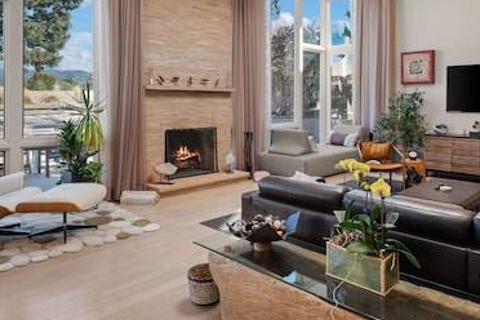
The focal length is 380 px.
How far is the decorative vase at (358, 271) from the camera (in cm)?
159.3
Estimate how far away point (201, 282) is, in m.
2.312
